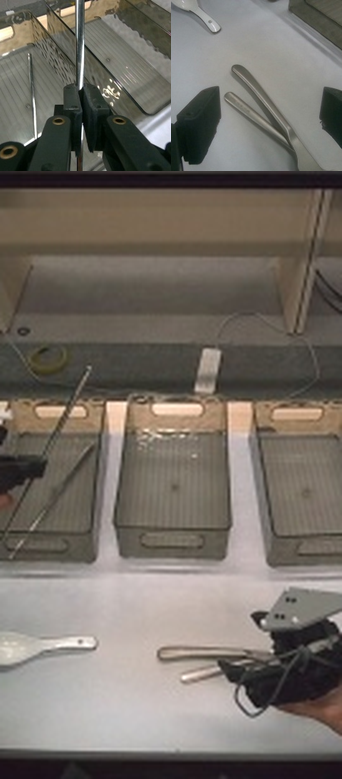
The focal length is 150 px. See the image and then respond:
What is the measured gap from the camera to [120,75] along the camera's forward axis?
311 millimetres

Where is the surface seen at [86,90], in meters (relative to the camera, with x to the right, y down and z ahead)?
(0.000, 0.003, 0.096)

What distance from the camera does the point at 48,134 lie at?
0.06 m

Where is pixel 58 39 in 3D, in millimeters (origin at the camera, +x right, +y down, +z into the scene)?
(-53, -90, 296)

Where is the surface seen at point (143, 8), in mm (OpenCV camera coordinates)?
(125, -168, 351)

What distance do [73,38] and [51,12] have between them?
0.233 ft

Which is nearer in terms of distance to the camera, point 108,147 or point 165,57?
point 108,147

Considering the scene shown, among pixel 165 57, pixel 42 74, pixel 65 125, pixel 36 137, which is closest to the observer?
pixel 65 125

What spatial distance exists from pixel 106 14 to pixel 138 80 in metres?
0.18

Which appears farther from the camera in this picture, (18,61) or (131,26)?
(131,26)

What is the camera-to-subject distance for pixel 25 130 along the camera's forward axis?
0.22m

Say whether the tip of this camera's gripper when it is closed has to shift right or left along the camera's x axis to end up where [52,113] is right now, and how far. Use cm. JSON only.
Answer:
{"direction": "left", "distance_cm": 5.0}

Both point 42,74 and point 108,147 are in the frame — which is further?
point 42,74

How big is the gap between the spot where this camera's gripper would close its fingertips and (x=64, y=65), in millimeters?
134

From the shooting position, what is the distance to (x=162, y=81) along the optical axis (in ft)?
1.06

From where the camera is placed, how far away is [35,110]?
241 mm

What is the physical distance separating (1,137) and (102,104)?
0.20m

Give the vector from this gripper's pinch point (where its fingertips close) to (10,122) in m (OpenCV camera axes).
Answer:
(-0.111, 0.050, 0.111)

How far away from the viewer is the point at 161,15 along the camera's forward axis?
1.083ft

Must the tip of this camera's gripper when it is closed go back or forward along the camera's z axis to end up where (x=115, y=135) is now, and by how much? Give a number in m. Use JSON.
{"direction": "back", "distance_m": 0.050}

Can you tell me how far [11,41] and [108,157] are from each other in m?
0.28

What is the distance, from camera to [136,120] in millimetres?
213

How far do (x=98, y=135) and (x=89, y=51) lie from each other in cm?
16.9

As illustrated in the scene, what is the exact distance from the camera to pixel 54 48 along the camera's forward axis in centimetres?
23.8

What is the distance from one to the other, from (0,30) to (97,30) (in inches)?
8.49

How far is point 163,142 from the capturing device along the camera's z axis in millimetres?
259

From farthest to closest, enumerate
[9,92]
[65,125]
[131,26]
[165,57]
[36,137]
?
1. [131,26]
2. [165,57]
3. [9,92]
4. [36,137]
5. [65,125]
